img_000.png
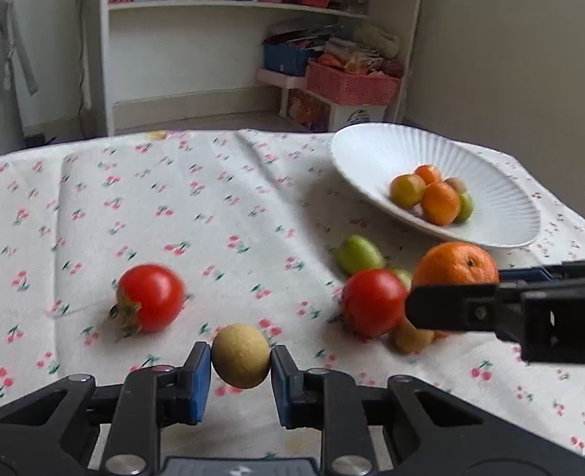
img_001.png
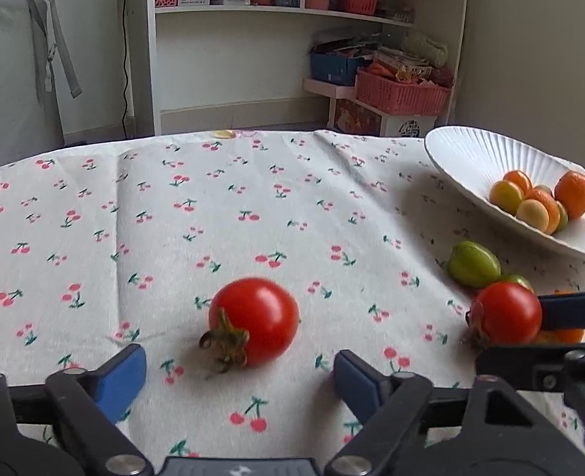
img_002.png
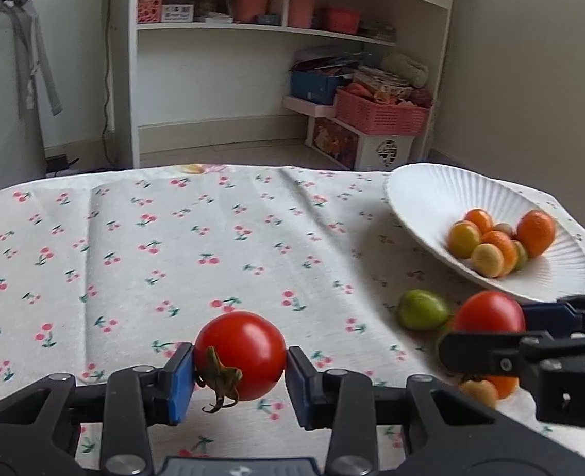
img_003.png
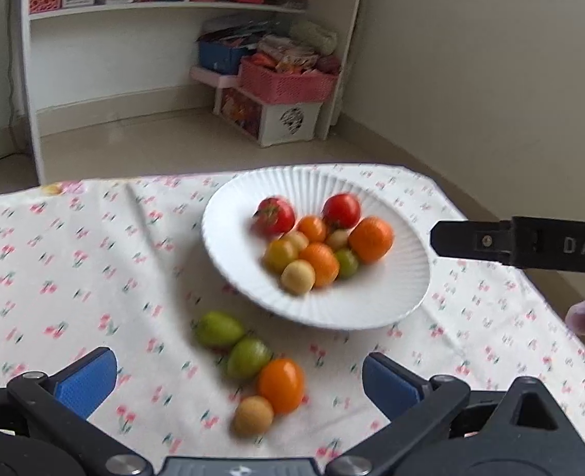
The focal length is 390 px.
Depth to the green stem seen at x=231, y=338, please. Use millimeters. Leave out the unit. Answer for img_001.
142
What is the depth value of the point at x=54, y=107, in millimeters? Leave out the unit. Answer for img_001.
805
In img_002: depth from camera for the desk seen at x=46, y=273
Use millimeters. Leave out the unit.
222
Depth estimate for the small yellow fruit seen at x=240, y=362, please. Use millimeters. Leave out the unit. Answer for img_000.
138
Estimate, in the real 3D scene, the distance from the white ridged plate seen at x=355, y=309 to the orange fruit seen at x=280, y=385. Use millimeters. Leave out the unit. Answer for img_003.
94
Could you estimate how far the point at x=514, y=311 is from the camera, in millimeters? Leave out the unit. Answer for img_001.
158
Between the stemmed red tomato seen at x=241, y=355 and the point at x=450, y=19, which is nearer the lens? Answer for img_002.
stemmed red tomato seen at x=241, y=355
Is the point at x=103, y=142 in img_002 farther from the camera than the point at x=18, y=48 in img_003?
Yes.
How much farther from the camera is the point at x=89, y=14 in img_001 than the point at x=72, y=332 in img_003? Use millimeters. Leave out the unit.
602
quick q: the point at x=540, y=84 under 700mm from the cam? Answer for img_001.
No.
